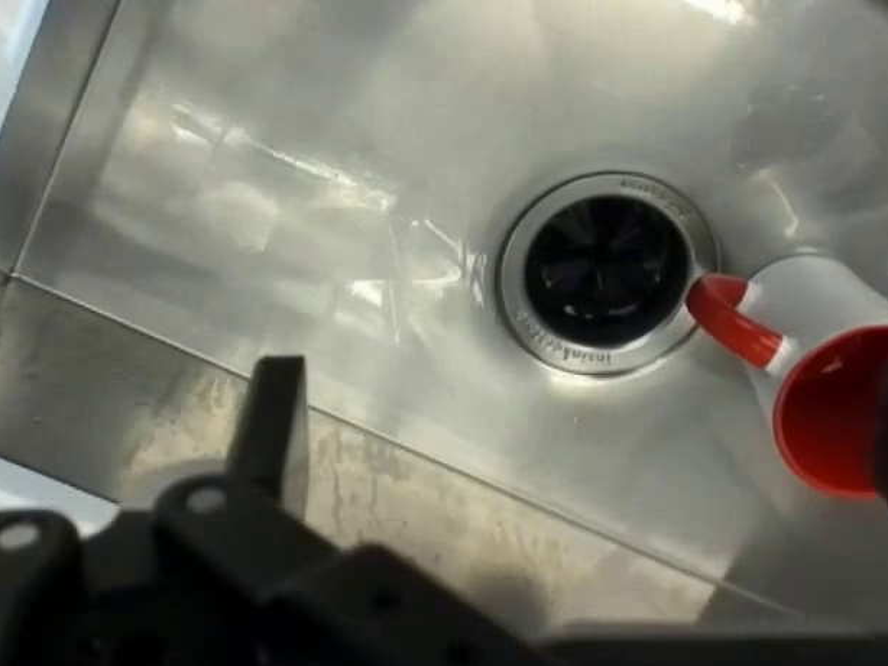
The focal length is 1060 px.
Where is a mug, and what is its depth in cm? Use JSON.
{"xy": [803, 322], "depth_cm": 48.3}
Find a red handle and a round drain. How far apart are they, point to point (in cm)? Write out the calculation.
Red handle: pixel (719, 288), depth ≈ 53.9 cm
Round drain: pixel (611, 245), depth ≈ 56.7 cm
Gap across the image ≈ 5.4 cm
Depth gap = 56.7 - 53.9 = 2.8 cm
Distance = √(gap across the image² + depth gap²) = √(5.4² + 2.8²) = 6.1 cm
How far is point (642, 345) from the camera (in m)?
0.587
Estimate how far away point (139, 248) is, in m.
0.556
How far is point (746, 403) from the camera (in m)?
0.598
